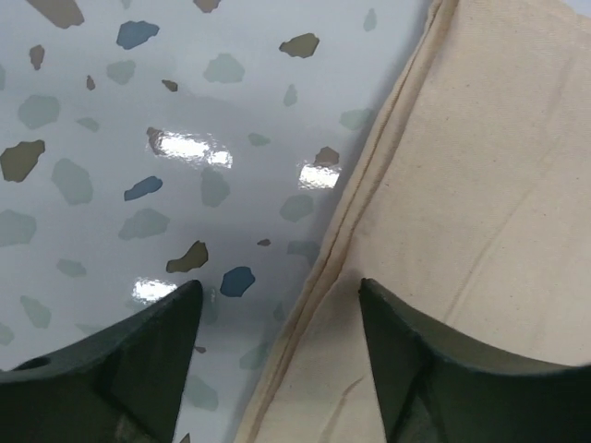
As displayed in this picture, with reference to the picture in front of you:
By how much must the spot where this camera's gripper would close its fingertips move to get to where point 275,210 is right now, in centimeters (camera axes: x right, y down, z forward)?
(-0.2, -3.0, 0.1)

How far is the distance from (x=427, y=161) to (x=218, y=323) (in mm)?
113

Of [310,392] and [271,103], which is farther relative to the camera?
[310,392]

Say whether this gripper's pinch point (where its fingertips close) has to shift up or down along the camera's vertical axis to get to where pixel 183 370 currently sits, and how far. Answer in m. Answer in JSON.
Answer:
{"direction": "down", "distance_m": 0.025}

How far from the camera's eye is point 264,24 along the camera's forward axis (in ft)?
0.448

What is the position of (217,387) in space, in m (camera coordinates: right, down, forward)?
(-0.038, 0.073, 0.160)

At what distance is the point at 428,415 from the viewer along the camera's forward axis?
74 mm

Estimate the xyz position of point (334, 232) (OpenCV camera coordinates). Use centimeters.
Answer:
(1.4, 0.3, 15.2)

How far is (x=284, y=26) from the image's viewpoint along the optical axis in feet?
0.450

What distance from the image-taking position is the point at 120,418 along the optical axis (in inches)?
3.04

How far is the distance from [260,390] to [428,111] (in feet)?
0.465

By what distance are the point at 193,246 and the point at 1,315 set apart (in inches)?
3.29

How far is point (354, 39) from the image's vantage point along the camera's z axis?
14.0 cm

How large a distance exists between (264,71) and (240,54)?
0.011 meters

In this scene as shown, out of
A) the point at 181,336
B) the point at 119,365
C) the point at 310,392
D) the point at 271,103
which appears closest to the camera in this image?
the point at 119,365

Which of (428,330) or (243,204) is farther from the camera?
(243,204)

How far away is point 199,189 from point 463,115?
0.113 meters

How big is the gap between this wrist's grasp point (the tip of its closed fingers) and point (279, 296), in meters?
0.010

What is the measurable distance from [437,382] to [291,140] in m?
0.104

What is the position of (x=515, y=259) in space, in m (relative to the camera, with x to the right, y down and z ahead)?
(0.097, 0.016, 0.162)

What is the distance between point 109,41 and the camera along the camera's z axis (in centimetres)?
13.3

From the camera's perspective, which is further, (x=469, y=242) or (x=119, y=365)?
(x=469, y=242)

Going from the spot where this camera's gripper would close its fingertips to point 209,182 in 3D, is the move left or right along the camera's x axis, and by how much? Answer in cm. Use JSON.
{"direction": "left", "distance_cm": 2.9}

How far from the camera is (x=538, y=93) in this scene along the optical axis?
0.491ft

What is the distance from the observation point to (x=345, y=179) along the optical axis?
0.490ft

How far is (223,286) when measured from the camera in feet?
0.501

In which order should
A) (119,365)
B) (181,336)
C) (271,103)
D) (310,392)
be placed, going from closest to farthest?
1. (119,365)
2. (181,336)
3. (271,103)
4. (310,392)
